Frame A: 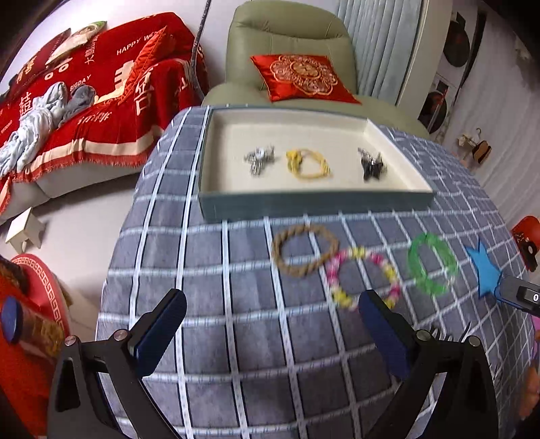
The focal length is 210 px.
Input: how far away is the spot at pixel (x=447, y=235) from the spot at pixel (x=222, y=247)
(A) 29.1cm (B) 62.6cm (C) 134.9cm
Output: A
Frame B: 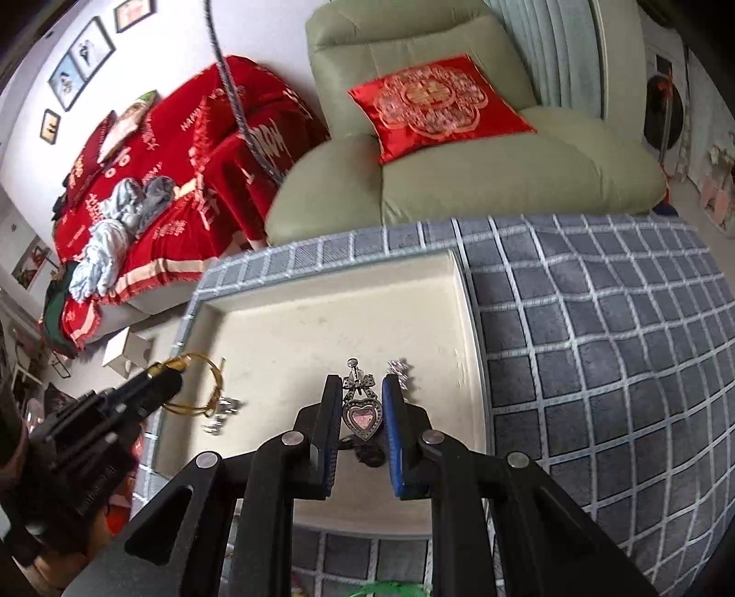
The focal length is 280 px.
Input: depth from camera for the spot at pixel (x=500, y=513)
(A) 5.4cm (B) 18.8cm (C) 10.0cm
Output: A
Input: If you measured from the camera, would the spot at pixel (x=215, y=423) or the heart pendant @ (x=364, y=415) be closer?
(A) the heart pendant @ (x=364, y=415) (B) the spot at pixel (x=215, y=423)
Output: A
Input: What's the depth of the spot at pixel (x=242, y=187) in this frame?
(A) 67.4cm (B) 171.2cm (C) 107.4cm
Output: A
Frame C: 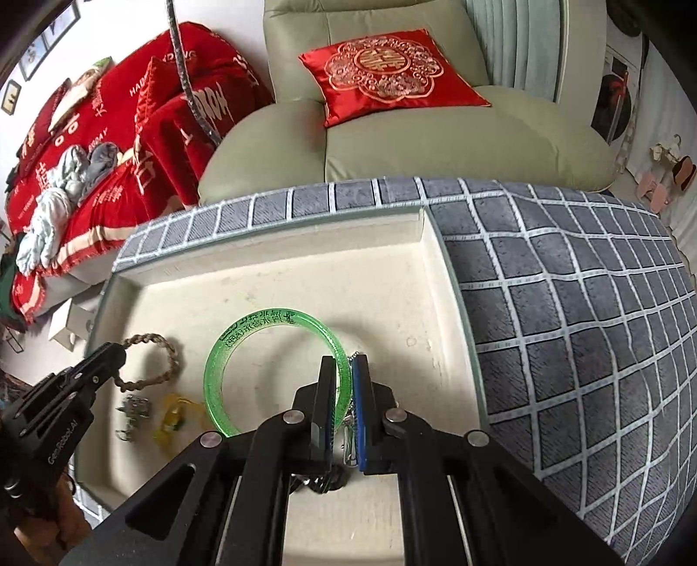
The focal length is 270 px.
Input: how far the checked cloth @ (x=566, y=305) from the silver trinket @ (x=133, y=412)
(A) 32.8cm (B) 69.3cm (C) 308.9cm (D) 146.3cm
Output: A
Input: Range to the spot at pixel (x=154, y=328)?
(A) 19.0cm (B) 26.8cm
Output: A
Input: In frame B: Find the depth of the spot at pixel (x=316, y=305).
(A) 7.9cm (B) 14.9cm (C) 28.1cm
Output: C
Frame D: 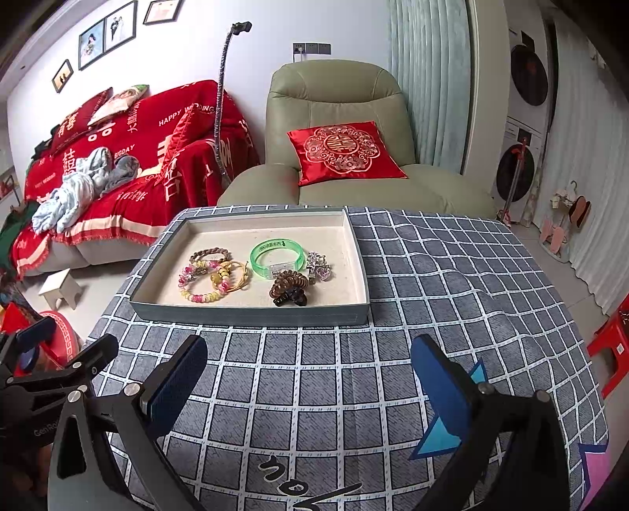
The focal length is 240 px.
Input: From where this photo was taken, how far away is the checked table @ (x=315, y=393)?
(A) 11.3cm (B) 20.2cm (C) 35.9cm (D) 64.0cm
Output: B
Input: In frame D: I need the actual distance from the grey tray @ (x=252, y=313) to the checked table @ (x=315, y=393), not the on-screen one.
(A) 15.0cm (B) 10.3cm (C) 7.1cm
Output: B
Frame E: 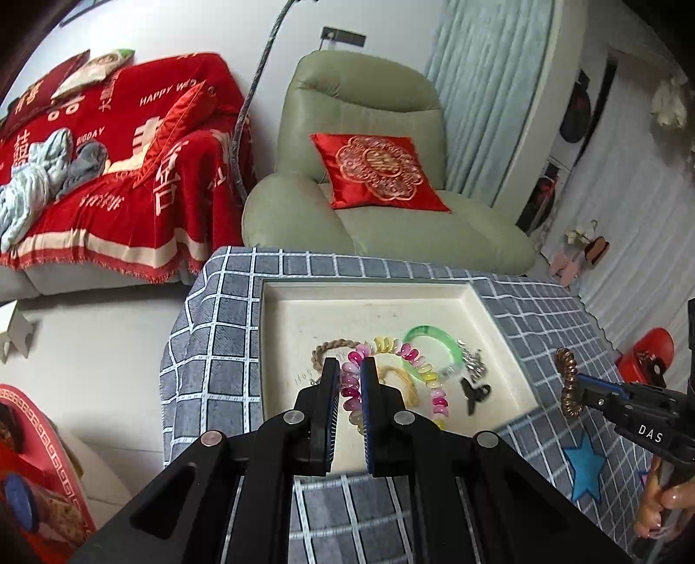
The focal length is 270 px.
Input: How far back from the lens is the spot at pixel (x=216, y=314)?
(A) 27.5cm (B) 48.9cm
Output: A
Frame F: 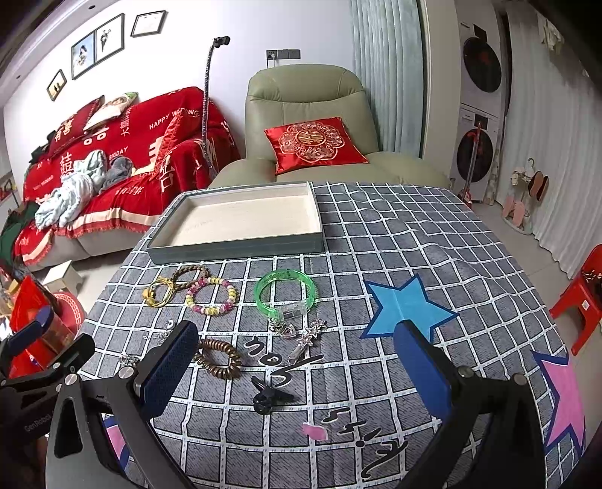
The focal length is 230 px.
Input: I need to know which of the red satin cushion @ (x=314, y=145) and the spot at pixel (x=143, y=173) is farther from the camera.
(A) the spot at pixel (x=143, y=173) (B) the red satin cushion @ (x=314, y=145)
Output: A
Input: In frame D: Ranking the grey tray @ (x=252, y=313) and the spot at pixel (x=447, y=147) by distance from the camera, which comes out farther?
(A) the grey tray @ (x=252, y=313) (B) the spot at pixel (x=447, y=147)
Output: B
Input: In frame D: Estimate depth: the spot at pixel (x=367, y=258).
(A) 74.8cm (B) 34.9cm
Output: B
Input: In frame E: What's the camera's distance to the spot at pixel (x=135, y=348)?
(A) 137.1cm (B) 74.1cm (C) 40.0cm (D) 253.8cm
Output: B
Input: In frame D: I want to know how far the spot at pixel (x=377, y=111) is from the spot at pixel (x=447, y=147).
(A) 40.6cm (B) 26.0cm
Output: A
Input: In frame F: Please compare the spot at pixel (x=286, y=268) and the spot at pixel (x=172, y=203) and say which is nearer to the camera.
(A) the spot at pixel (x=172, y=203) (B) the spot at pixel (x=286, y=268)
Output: B
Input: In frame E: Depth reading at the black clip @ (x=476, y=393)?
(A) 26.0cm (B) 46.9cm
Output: A
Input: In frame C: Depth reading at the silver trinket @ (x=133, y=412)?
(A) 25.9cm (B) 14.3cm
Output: B
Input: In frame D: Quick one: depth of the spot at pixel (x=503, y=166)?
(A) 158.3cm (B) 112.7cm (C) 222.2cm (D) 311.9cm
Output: B
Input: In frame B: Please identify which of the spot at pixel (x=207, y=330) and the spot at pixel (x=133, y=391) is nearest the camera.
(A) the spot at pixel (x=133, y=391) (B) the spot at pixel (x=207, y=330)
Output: A
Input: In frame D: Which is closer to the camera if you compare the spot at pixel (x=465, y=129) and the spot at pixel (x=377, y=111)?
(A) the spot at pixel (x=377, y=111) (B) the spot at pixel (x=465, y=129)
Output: B
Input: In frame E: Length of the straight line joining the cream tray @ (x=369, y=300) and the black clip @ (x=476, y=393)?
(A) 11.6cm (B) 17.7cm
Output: B
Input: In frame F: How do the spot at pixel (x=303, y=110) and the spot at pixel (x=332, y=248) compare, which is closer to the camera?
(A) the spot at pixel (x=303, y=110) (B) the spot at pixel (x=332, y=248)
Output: B
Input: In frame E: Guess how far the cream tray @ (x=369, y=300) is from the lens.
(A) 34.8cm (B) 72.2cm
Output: A
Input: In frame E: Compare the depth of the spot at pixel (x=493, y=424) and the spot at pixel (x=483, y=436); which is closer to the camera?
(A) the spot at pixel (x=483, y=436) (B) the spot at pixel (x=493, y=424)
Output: A
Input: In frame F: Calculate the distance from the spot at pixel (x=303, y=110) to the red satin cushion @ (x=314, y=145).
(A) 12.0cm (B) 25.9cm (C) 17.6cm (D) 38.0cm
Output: D
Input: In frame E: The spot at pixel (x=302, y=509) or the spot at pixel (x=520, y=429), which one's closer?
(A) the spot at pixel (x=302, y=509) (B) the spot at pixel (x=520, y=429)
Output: A
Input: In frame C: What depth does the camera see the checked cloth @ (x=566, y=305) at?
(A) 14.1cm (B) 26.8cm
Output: A
